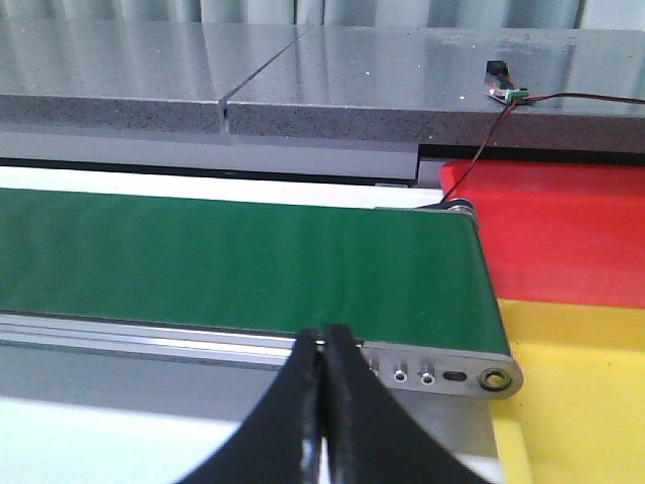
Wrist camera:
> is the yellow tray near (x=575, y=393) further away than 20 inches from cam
no
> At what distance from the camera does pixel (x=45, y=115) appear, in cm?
59 centimeters
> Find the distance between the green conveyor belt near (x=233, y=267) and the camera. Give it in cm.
32 centimeters
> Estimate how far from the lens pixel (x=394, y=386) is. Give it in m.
0.26 meters
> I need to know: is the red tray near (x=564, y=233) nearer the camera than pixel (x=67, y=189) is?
yes
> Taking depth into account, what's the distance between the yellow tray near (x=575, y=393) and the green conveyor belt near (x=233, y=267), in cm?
23 centimeters
